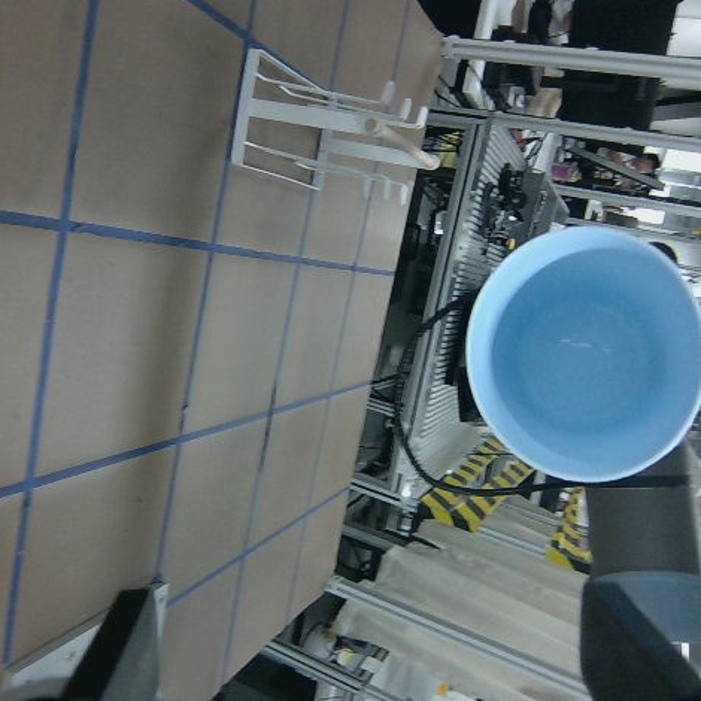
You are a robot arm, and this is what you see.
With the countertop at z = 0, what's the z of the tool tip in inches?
16.2 in.
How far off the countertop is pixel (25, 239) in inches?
0.0 in.
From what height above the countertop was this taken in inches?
17.6 in.
